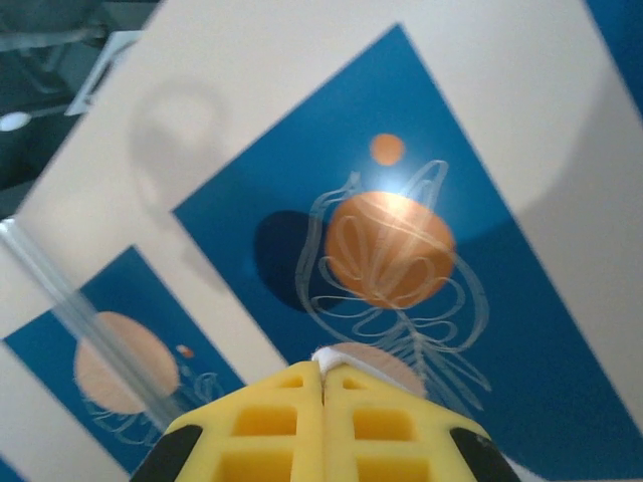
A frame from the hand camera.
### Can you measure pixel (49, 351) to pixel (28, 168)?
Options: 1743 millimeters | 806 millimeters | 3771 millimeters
3771 millimeters

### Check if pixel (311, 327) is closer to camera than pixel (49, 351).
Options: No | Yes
Yes

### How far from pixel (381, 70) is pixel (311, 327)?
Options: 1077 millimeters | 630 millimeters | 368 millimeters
368 millimeters

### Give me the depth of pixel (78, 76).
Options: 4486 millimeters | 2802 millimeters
2802 millimeters

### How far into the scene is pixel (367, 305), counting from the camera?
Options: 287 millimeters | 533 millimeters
533 millimeters

